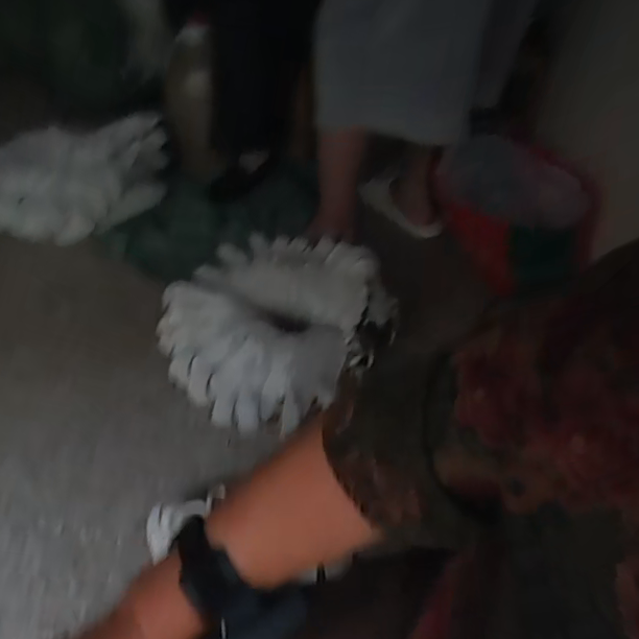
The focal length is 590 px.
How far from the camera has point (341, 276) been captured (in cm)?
111.0

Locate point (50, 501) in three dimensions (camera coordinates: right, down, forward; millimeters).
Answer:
(-421, 286, 920)

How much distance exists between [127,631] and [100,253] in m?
1.00

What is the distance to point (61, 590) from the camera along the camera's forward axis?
33.32 inches

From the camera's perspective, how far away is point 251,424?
1054 mm

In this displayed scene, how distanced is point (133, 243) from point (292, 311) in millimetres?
404

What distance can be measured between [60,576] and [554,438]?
0.84 metres

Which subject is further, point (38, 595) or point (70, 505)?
point (70, 505)

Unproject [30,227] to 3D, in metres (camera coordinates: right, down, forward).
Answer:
(-0.681, -0.218, 1.384)

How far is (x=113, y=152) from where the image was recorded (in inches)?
55.37

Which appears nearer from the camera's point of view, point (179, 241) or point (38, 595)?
point (38, 595)

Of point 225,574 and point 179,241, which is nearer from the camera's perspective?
point 225,574

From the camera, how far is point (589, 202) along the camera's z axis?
101.9cm

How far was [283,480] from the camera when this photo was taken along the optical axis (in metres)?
0.37

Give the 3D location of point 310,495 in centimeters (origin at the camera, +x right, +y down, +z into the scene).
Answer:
(-0.6, 11.1, 37.0)

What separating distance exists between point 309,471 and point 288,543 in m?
0.05

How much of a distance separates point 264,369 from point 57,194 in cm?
84.5

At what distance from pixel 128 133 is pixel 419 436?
4.034 feet

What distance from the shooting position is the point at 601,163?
101.9cm

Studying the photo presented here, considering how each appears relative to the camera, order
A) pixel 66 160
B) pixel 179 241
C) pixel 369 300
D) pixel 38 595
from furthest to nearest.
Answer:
pixel 66 160
pixel 179 241
pixel 369 300
pixel 38 595

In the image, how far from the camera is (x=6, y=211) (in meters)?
1.36

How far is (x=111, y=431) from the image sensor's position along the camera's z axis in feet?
3.21

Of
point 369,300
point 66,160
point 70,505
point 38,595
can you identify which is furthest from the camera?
point 66,160
